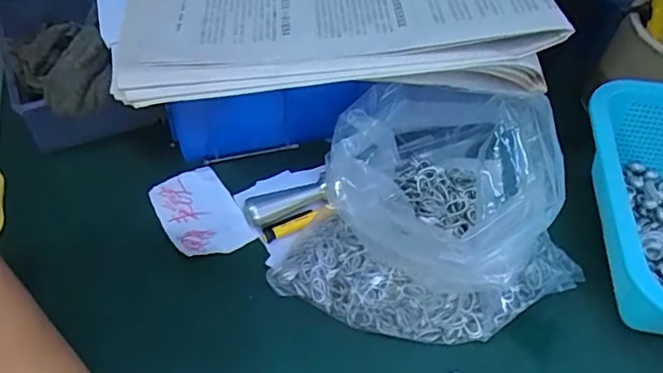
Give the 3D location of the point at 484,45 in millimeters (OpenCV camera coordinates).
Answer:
(93, -86, 337)

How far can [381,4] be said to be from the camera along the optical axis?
0.37 metres

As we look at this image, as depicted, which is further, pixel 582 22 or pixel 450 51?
pixel 582 22

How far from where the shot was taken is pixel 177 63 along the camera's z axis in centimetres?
33.6

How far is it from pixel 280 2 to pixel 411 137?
0.13 m

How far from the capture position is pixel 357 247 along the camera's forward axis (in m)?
0.36

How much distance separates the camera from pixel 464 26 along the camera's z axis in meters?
0.34

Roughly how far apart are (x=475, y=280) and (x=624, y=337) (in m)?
0.13

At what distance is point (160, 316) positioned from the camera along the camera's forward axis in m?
0.36

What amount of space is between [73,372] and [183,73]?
0.574ft

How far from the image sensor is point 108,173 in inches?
17.17

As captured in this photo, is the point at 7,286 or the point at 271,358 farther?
the point at 271,358

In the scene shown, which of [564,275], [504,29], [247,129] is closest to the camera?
[504,29]

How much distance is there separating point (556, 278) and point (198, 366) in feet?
0.79

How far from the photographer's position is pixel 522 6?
0.35m

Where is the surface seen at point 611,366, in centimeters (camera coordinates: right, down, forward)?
(17.5, 11.3, 34.5)

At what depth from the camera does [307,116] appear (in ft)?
1.38

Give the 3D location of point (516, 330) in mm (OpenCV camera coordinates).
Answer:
(118, 92, 351)

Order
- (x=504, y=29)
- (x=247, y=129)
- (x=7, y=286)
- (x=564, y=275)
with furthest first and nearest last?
(x=247, y=129)
(x=564, y=275)
(x=504, y=29)
(x=7, y=286)

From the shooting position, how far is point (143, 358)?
0.35m

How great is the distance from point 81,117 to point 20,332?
0.16m

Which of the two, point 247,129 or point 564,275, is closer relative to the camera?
point 564,275

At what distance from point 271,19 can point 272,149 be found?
11.2 cm
